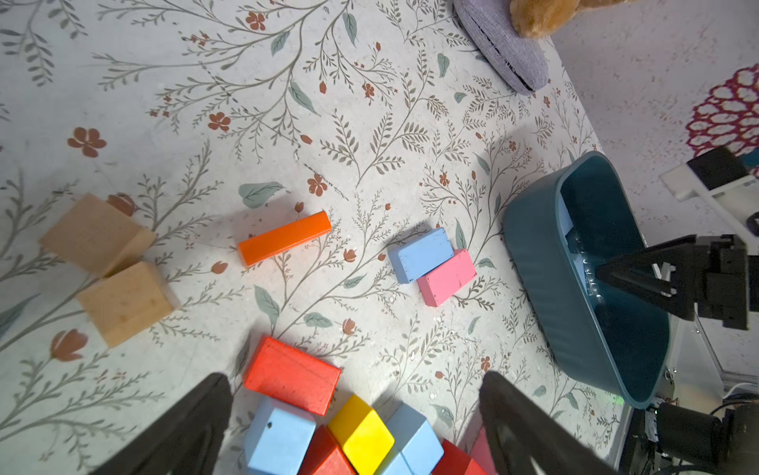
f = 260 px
<question>What distance separates the orange brick at (283,238) from the camera, in millimetres?</question>
<answer>177</answer>
<question>Is the pink brick at (448,277)'s width bigger than 18 mm?</question>
<answer>yes</answer>
<question>Find the distance between the pink brick at (448,277) and the teal tub at (546,288). Report lengths in millimetres.</question>
<answer>127</answer>
